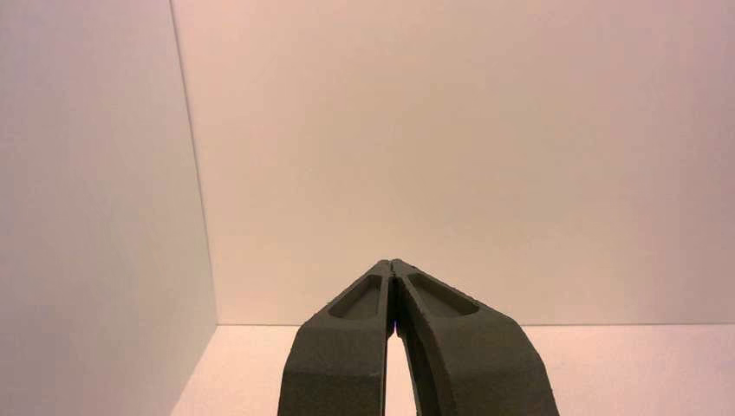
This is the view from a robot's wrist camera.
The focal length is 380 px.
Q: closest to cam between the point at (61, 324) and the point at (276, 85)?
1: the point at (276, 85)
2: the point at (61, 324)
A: 2: the point at (61, 324)
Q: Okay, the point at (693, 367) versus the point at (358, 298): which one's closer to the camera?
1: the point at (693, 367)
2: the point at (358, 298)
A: 2: the point at (358, 298)
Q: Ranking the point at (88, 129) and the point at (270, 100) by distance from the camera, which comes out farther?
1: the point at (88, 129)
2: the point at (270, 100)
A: 2: the point at (270, 100)
